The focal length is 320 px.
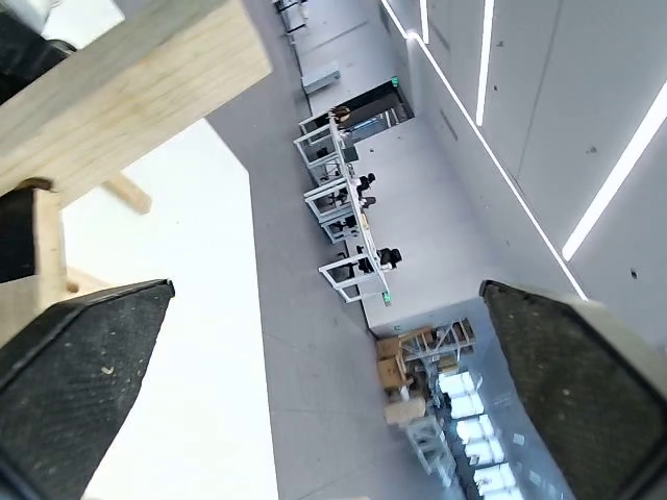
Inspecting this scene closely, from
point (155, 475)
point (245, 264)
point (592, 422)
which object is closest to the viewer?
point (592, 422)

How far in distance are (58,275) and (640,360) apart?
0.172 metres

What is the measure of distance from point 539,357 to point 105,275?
0.356 meters

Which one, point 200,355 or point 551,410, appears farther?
point 200,355

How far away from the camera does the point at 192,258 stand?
17.67 inches

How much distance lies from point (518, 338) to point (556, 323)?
1.5 cm

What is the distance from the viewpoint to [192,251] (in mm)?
455

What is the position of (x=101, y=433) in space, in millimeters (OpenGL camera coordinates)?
(-49, -35, -68)

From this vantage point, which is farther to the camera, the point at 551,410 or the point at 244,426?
the point at 244,426

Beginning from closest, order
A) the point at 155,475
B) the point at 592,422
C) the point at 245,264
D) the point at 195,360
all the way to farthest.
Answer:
the point at 592,422, the point at 155,475, the point at 195,360, the point at 245,264

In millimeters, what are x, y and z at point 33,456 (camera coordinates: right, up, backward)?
(-47, -30, -49)

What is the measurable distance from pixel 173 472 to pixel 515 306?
345 millimetres

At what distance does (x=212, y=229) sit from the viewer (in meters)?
0.525

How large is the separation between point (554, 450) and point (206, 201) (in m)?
0.564

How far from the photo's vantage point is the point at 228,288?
508mm

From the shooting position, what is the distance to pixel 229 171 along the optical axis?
0.678 metres

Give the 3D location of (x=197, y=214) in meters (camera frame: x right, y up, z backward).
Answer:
(-0.208, 0.091, -0.501)

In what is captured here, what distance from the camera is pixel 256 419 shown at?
1.471 ft

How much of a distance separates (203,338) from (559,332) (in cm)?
41.0

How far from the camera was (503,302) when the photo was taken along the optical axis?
8.6 centimetres

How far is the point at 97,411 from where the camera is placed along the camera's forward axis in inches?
2.63

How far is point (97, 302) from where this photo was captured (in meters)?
0.067
